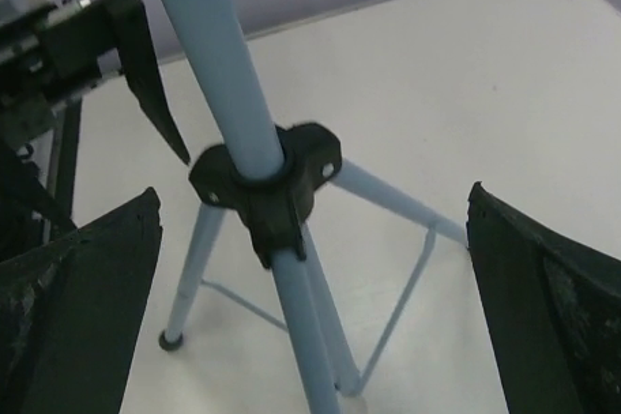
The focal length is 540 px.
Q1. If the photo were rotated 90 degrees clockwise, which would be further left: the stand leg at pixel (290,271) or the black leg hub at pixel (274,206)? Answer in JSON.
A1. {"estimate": "the stand leg"}

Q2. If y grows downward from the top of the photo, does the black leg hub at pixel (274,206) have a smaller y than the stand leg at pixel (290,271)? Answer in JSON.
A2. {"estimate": "yes"}

